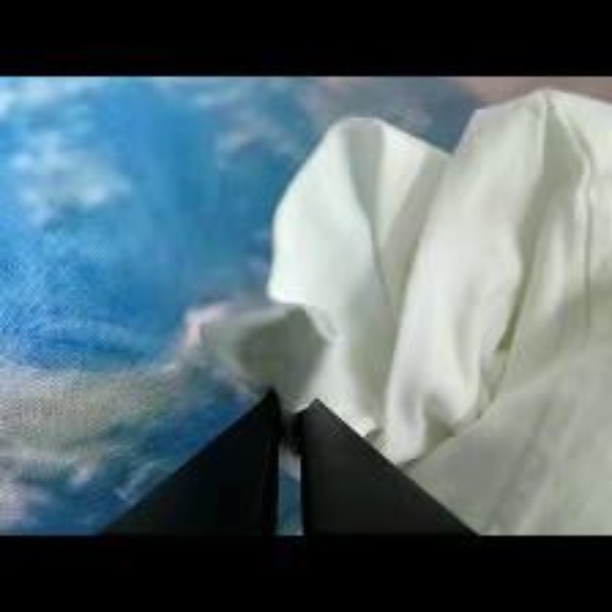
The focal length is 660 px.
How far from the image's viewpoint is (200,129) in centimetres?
19.3

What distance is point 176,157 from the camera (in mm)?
189

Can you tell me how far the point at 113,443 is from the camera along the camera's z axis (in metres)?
0.183

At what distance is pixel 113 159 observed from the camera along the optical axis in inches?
7.18

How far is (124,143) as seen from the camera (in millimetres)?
183

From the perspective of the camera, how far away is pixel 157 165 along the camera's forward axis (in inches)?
7.37

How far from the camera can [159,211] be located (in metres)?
0.188

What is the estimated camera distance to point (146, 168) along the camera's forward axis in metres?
0.186

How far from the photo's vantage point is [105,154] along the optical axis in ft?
0.595
